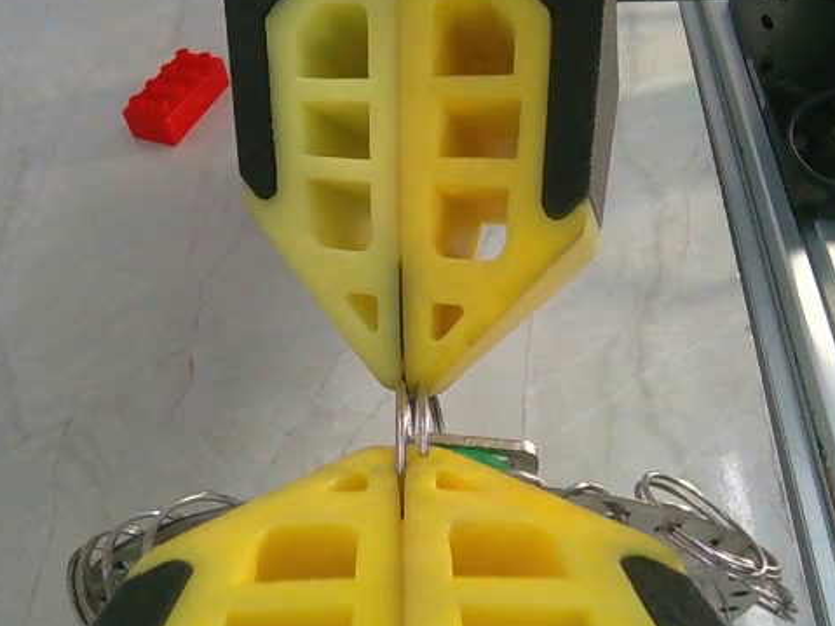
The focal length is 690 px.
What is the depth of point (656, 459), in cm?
25.2
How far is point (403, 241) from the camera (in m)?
0.094
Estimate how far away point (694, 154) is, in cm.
35.8
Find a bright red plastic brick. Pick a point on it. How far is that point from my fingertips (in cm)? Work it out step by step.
Where the fingertips would meet: pixel (403, 488), depth ≈ 9.3 cm
Bright red plastic brick: pixel (192, 79), depth ≈ 40.7 cm
Ahead = object depth - fingertip depth = 40.7 - 9.3 = 31.4 cm
Right of the fingertips ≈ -12.3 cm
Down from the fingertips ≈ -12.4 cm
Straight-line distance = √(ahead² + right² + down²) = √(31.4² + (-12.3)² + (-12.4)²) = 35.9 cm
